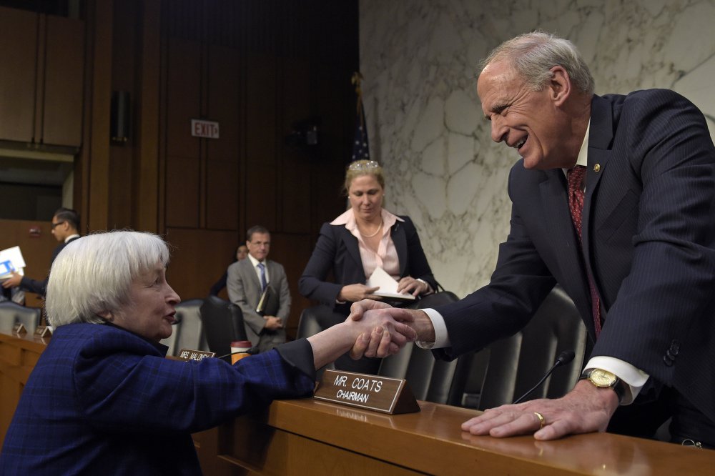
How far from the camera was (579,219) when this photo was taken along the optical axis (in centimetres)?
174

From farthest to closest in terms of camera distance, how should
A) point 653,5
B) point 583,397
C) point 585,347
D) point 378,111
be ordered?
1. point 378,111
2. point 653,5
3. point 585,347
4. point 583,397

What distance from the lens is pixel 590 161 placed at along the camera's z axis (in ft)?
5.45

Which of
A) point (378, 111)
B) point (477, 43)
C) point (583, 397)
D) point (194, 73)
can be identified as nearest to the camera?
point (583, 397)

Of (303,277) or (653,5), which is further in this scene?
(653,5)

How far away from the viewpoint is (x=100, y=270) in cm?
170

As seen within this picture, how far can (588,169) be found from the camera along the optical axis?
5.44ft

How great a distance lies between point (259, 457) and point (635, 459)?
92 centimetres

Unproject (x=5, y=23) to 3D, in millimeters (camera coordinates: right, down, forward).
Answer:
(-4271, -2598, 8820)

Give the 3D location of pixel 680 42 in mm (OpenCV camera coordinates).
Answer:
(1965, -1190, 4426)

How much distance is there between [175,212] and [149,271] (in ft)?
27.0

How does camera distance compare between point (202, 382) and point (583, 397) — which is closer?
point (583, 397)

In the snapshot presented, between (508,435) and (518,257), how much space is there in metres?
0.96

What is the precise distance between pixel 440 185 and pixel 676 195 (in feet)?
16.4

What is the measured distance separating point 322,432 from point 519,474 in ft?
1.73

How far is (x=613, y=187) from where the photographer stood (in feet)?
5.26

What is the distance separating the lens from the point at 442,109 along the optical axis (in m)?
6.49

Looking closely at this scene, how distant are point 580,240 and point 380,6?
619 cm

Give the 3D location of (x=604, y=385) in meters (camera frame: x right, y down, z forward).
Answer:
(0.43, 0.25, 1.25)

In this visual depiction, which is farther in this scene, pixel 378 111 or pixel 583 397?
pixel 378 111

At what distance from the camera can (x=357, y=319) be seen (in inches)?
72.3

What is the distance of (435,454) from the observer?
109 centimetres

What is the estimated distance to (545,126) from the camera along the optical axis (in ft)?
5.59
